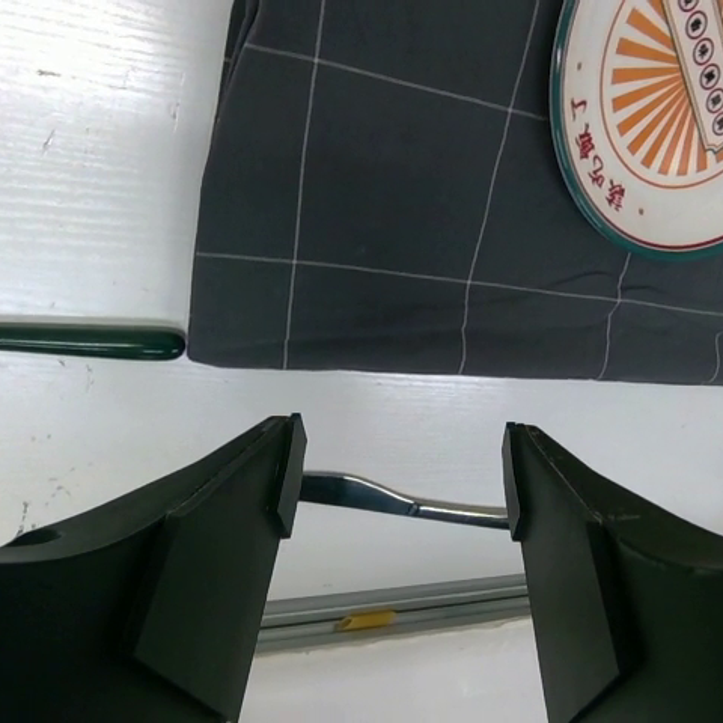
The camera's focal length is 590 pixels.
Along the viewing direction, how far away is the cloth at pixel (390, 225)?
~294 millimetres.
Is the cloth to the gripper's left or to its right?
Left.
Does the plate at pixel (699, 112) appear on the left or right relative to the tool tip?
Right.
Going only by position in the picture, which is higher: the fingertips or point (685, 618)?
The fingertips.
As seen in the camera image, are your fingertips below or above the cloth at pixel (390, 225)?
Below.
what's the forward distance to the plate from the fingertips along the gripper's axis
~229 millimetres.
